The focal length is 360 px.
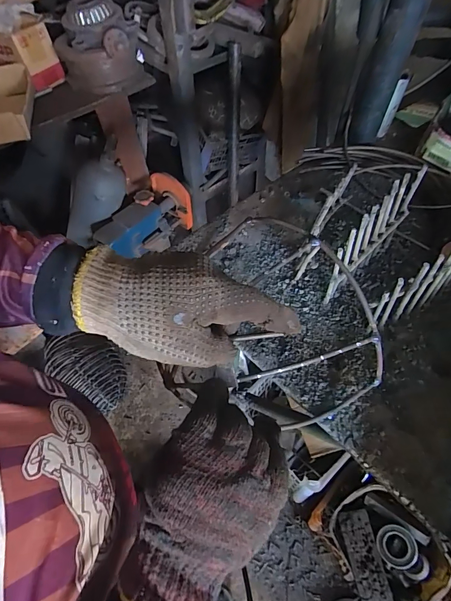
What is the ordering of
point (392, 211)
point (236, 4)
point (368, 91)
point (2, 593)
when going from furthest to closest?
point (236, 4)
point (368, 91)
point (392, 211)
point (2, 593)

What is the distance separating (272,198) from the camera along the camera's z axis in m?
0.555

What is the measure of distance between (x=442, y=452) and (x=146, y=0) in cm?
142.7

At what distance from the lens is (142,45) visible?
1071 mm

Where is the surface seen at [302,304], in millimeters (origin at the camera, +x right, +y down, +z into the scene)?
(95, 4, 445)

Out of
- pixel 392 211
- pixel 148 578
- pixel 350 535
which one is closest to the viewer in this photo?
pixel 148 578

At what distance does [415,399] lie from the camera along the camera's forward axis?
1.256 feet

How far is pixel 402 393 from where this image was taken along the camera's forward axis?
38.7 cm

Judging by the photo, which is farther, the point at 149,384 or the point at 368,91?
the point at 149,384

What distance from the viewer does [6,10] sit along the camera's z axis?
0.985 m

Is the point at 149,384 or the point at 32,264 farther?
the point at 149,384

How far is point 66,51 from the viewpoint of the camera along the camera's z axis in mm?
969

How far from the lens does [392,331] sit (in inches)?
16.77

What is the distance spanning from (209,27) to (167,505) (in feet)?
4.170

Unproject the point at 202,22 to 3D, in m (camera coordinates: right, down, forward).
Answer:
(-0.068, -0.841, 1.089)

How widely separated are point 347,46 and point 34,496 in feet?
4.821

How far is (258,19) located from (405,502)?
1368 millimetres

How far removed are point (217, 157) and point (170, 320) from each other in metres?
1.230

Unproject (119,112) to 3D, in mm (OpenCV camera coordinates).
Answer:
(-339, -598, 1145)

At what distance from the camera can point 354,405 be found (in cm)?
37.3

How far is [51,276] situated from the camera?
0.837 feet

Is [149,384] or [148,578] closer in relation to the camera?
[148,578]

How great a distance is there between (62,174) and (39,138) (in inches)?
6.43
